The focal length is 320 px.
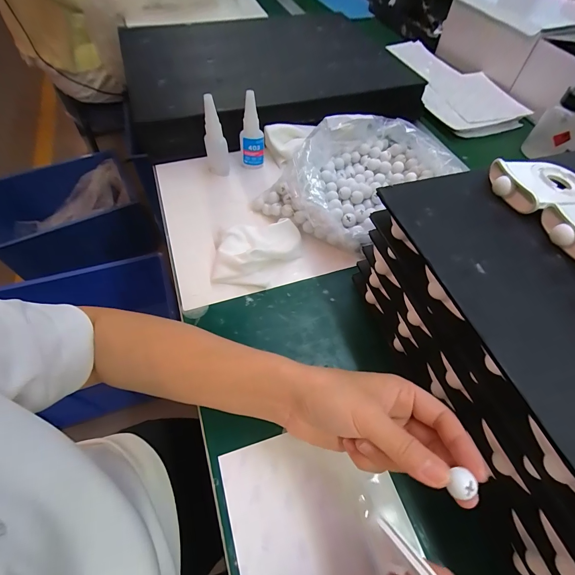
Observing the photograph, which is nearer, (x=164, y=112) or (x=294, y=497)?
(x=294, y=497)

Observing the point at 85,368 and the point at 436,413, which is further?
the point at 85,368

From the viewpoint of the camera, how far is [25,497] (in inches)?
8.70

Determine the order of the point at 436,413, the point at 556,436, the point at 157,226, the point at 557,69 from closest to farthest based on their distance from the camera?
1. the point at 556,436
2. the point at 436,413
3. the point at 557,69
4. the point at 157,226

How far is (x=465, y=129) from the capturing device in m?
0.58

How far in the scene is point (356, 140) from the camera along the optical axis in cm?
49.3

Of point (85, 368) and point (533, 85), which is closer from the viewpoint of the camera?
point (85, 368)

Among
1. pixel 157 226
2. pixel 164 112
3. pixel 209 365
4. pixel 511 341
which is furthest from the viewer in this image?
pixel 157 226

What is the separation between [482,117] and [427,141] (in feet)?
1.00

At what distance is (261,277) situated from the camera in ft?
1.21

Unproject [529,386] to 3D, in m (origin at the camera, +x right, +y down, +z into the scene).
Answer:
(0.139, 0.057, 0.181)

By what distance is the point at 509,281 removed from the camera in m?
0.23

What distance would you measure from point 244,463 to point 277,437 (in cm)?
3.4

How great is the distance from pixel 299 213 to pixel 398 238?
0.530 feet

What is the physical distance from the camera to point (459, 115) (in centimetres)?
60.2

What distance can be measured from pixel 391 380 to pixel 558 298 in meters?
0.13

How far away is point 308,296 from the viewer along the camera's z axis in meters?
0.37

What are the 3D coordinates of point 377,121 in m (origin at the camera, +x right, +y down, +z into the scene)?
(0.135, -0.250, 0.478)

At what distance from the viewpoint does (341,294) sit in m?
0.38

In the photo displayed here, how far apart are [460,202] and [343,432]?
0.684 ft

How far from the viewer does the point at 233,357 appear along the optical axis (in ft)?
0.85

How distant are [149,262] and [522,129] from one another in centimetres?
102.0

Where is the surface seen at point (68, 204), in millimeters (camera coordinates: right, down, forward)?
(-904, -340, 1306)
